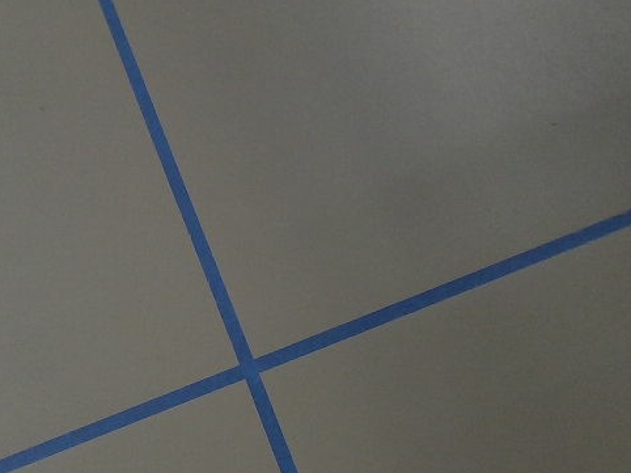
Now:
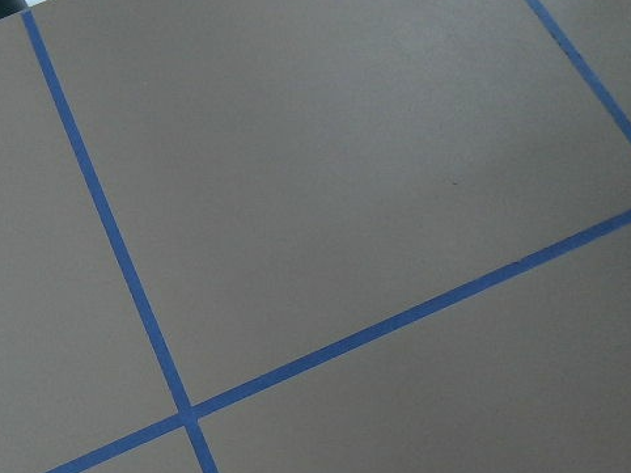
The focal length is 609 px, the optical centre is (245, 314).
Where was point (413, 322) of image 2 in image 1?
[494, 280]
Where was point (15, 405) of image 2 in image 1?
[65, 350]
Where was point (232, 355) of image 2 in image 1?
[298, 307]
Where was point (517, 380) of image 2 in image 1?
[604, 347]
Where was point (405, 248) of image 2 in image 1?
[488, 200]
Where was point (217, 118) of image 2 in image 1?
[287, 50]
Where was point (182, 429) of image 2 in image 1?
[244, 382]
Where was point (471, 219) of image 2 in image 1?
[561, 172]
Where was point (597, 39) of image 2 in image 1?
out of view
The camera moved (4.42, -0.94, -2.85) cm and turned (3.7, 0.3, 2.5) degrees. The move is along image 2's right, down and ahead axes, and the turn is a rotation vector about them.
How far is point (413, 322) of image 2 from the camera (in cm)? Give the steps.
Match in image 1: (494, 280)
Lens distortion: small
Without the rotation = (494, 280) rotated by (-3.7, -0.3, -2.5) degrees = (489, 309)
Disparity in x = 489 - 413 = 76 px
Pixels from centre = 489 - 245 = 244 px
Depth = (focal length * move right - pixels from centre * move ahead) / disparity = (609 * 4.42 - 244 * (-2.85)) / 76 = (2691.78 - (-695.4)) / 76 = 3387.18 / 76 = 44.6 cm
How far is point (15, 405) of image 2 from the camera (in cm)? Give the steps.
Match in image 1: (65, 350)
Lens distortion: small
Without the rotation = (65, 350) rotated by (-3.7, -0.3, -2.5) degrees = (63, 398)
Disparity in x = 63 - 15 = 48 px
Pixels from centre = 63 - 245 = -182 px
Depth = (focal length * move right - pixels from centre * move ahead) / disparity = (609 * 4.42 - (-182) * (-2.85)) / 48 = (2691.78 - 518.7) / 48 = 2173.08 / 48 = 45.3 cm
